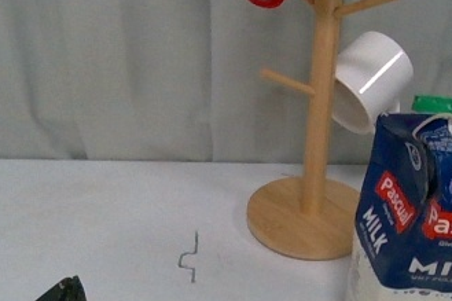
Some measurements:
**The small white mug at (x=374, y=69) is how far from the camera? Round it. Say it as you would aloud.**
forty-seven centimetres

**Estimate the left/right move needed to align the gripper with the small white mug at (x=374, y=69). Round it. Say it as you would aloud.**
ten centimetres right

